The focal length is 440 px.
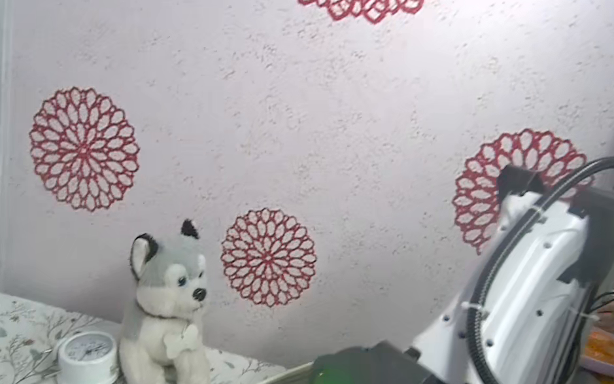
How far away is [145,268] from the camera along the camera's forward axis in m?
0.59

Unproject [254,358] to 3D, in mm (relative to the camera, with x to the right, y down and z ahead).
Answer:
(-101, 286, 807)

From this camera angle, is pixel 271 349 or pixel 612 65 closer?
pixel 612 65

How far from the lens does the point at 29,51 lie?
2.341 feet

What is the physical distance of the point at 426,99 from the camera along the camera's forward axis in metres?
0.69

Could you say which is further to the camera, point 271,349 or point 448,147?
point 271,349

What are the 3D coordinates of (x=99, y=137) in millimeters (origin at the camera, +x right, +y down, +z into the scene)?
(-362, -88, 738)

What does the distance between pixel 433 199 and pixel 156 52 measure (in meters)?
0.50

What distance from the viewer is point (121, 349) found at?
2.050ft

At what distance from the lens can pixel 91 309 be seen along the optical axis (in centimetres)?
80.6

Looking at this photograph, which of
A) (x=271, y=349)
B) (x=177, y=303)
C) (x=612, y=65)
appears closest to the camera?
(x=177, y=303)

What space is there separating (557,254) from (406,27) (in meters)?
0.42

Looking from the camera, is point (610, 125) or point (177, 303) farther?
point (610, 125)

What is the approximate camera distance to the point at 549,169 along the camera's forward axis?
70.0 cm

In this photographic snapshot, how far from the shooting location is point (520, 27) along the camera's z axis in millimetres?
660

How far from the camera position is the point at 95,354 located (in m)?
0.62

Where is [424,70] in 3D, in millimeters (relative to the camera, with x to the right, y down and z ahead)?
(176, -174, 681)

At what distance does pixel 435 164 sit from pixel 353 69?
19.1cm

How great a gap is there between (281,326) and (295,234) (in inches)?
6.47

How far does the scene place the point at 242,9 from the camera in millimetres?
680

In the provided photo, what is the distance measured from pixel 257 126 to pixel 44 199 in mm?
412

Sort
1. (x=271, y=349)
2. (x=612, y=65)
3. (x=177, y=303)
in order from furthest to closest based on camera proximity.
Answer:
1. (x=271, y=349)
2. (x=612, y=65)
3. (x=177, y=303)

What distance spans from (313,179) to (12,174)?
541 mm
